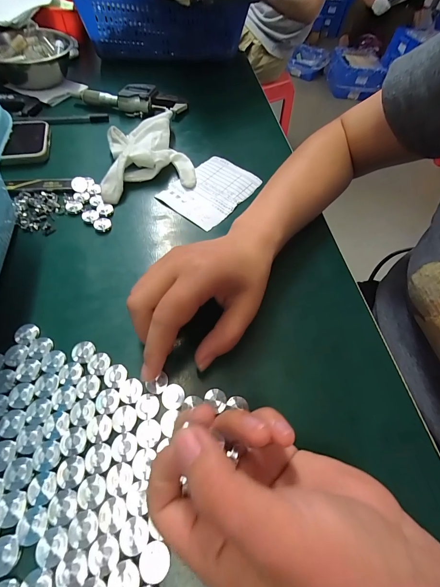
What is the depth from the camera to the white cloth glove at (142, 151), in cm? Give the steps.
Edges: (100, 187), (194, 167)
Actual span across the view: about 11.1 cm
Span in pixels = sqrt((194 - 100)^2 + (187 - 167)^2) = 96 px
Focal length: about 280 px
Depth = focal length * actual span / span in pixels = 280 * 11.1 / 96 = 32.4 cm
